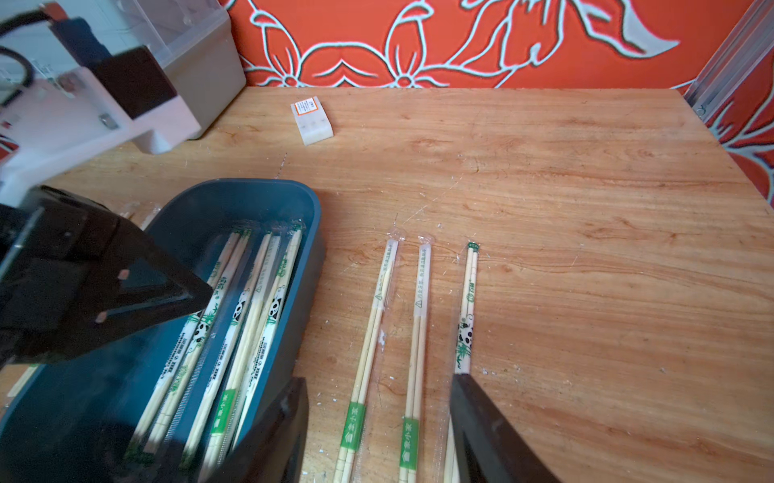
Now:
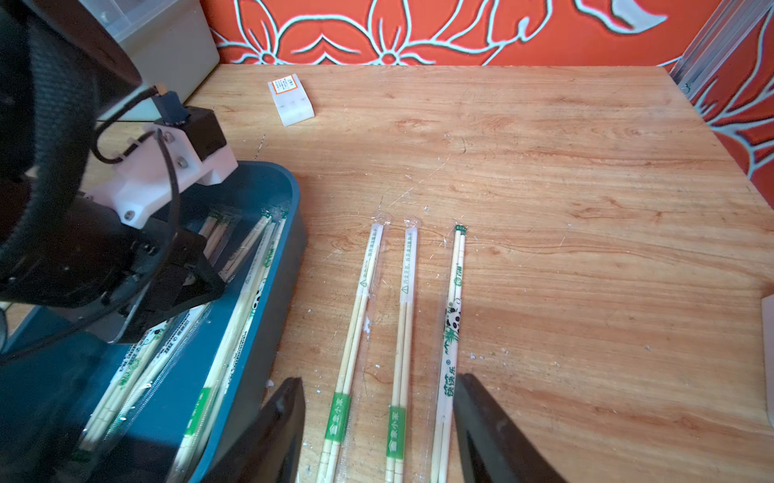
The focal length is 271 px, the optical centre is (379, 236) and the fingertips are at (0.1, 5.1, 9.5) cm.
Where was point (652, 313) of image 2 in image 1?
[667, 335]
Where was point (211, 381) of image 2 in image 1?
[234, 383]
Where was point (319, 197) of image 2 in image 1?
[337, 213]
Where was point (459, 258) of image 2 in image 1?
[471, 274]
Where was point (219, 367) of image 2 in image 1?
[241, 370]
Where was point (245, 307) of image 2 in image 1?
[260, 314]
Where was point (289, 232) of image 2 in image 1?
[310, 246]
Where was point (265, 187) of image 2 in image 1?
[285, 202]
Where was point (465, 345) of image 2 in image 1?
[477, 360]
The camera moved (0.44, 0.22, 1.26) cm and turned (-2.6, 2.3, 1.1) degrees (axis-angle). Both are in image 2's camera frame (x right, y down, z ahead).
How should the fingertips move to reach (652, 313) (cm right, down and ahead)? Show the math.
In image 1: (667, 335)
Lens distortion: small
Without the rotation = (667, 335) rotated by (2.6, -2.3, -1.1) degrees = (643, 313)
Parallax in x = 643 - 652 = -9 px, too small to triangulate
Estimated depth ≈ 22.0 cm
Right of the camera ≈ 22.2 cm
Down from the camera ≈ 5.9 cm
Offset = (right, down, depth) - fingertips = (22.2, 5.9, 22.0) - (0.1, 5.1, 9.5) = (22.1, 0.8, 12.5) cm
Between the fingers? no
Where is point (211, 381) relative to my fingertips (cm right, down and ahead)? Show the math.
In image 1: (234, 383)
Lens distortion: small
Without the rotation = (234, 383) rotated by (2.6, -2.3, -1.1) degrees = (226, 373)
Parallax in x = 226 - 211 = 15 px
Pixels from centre = 226 - 379 = -153 px
Depth = (focal length · move right - pixels from centre · move ahead) / parallax = (271 · 0.44 - (-153) · 1.26) / 15 = (119.24 - (-192.78)) / 15 = 312.02 / 15 = 20.8 cm
Right of the camera ≈ -12.9 cm
Down from the camera ≈ 10.4 cm
Offset = (right, down, depth) - fingertips = (-12.9, 10.4, 20.8) - (0.1, 5.1, 9.5) = (-13.0, 5.3, 11.3) cm
Between the fingers? no
